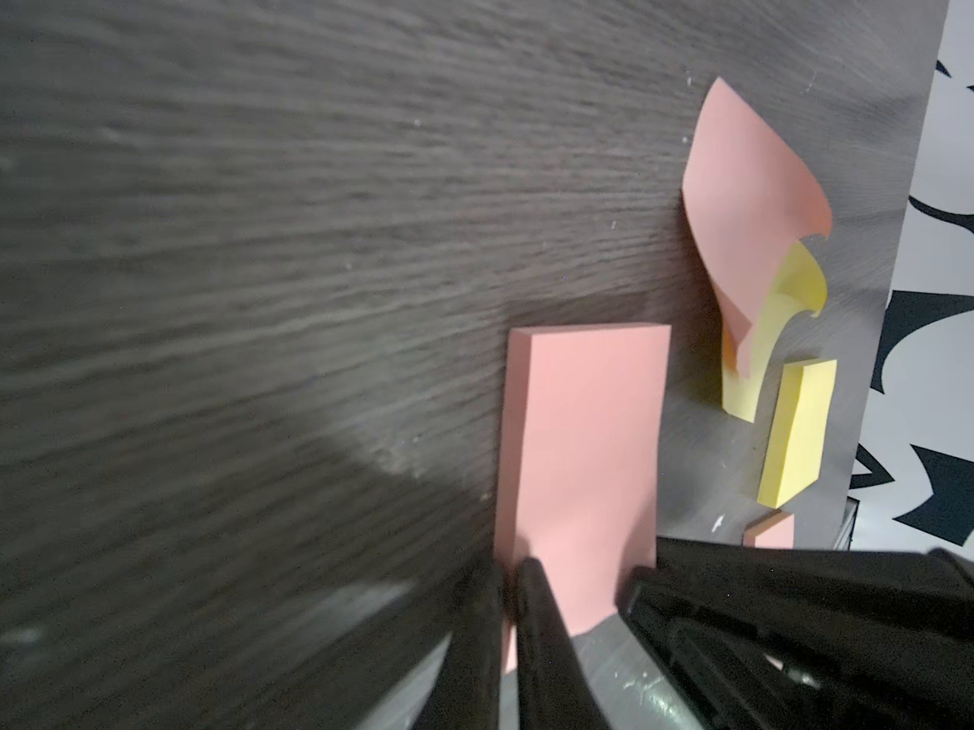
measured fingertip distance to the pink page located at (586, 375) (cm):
5.0
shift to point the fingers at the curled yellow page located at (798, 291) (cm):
12.8 right, 3.0 up
